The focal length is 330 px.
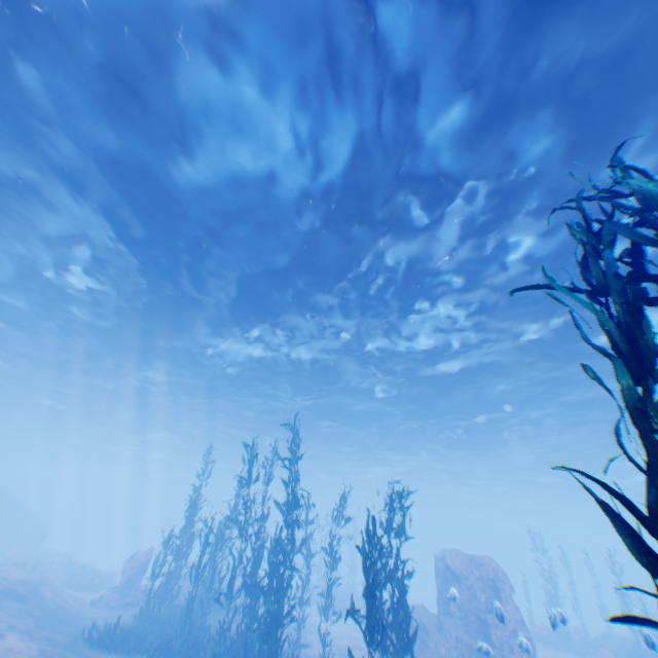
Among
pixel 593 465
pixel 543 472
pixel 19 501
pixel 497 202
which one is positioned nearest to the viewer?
pixel 497 202

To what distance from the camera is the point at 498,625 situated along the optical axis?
48.0ft

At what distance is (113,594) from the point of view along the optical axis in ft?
58.6

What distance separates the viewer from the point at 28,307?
17.5m

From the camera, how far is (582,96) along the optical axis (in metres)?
7.55

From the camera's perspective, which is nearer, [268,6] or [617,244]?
[268,6]

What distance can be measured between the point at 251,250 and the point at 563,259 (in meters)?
11.1

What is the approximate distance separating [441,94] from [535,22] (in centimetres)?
199

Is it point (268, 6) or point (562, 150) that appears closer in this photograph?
point (268, 6)

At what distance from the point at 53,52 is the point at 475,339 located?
56.7ft

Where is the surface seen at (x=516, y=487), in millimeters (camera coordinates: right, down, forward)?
(22795, 19297, 39969)

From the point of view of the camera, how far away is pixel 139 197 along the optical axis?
11.1 meters

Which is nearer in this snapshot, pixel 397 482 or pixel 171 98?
pixel 171 98

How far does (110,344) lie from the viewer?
788 inches

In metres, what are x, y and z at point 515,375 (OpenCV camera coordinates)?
(10.30, 2.58, 18.16)

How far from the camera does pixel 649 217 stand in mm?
3344

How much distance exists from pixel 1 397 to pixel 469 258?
41637 millimetres

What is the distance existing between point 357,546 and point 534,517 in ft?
216

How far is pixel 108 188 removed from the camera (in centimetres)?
1088

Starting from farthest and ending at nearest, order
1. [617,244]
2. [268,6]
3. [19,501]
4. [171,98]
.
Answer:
[19,501] > [617,244] > [171,98] > [268,6]

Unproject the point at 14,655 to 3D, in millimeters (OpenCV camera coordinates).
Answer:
(-7496, 7790, 7852)

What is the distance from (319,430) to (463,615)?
53.2ft

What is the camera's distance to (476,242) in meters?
11.1
